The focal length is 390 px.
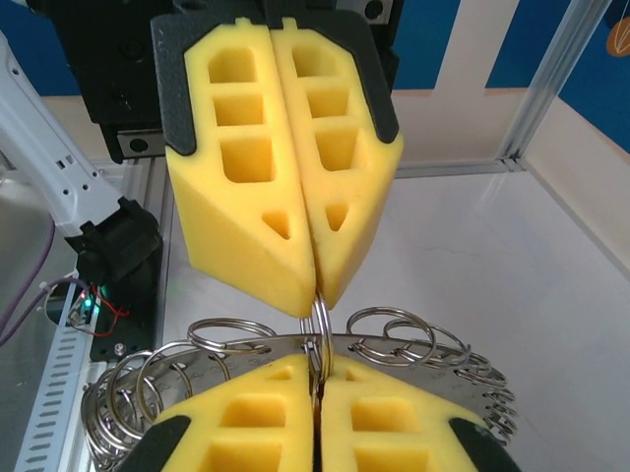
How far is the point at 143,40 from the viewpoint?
10.4cm

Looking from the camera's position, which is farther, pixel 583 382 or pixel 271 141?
pixel 583 382

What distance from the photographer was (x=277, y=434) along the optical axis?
0.195ft

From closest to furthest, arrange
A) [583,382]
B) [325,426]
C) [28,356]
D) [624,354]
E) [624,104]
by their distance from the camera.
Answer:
1. [325,426]
2. [28,356]
3. [583,382]
4. [624,354]
5. [624,104]

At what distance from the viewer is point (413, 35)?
2.150ft

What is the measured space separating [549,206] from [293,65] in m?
0.78

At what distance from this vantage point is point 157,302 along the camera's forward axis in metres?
0.52

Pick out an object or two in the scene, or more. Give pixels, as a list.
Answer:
- silvery ring (318, 329)

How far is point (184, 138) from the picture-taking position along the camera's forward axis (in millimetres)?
75

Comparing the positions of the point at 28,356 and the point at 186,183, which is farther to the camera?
the point at 28,356

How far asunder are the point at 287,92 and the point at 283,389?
0.06 metres

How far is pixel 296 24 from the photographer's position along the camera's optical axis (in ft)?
0.30

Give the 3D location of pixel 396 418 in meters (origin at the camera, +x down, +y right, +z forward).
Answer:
(0.034, 0.015, 0.072)

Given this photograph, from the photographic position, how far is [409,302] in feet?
1.79

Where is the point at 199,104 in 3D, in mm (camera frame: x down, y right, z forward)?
(-27, -23, 78)

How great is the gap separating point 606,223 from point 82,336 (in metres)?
0.85

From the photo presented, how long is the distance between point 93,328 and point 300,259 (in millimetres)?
497

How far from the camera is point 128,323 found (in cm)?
48.0
